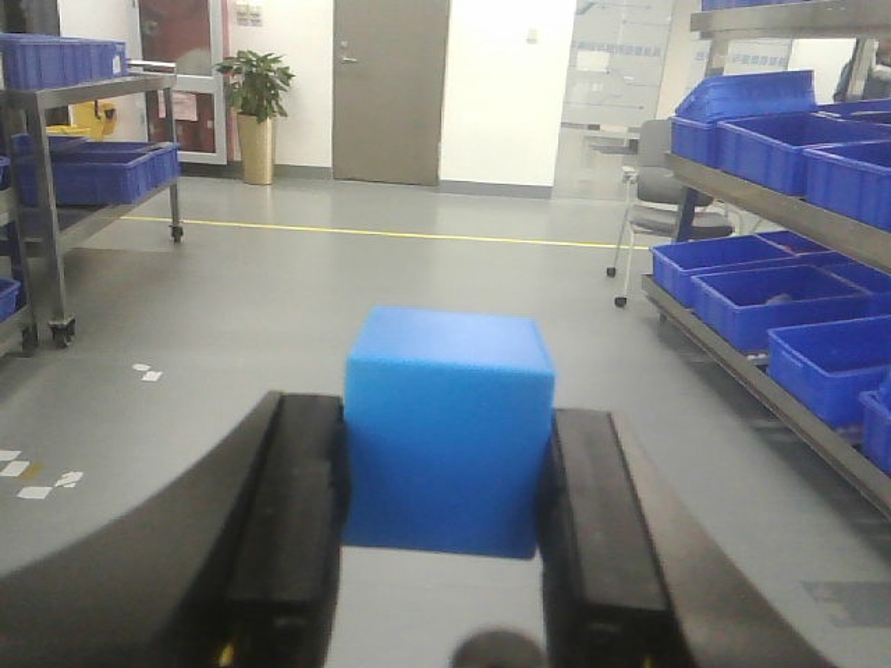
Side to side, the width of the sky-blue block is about 3 cm.
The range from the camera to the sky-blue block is 10 cm.
